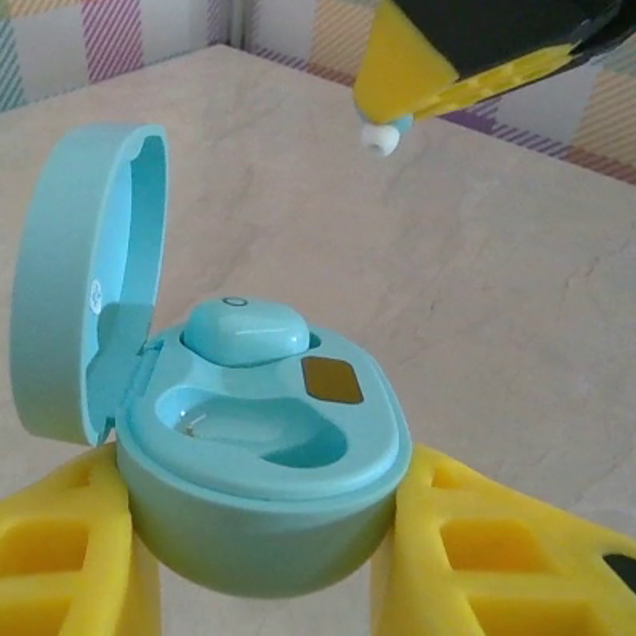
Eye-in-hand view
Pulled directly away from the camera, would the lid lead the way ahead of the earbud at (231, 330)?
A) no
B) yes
A
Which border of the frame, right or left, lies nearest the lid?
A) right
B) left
B
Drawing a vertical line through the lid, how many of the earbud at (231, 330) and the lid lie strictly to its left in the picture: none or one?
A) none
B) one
A
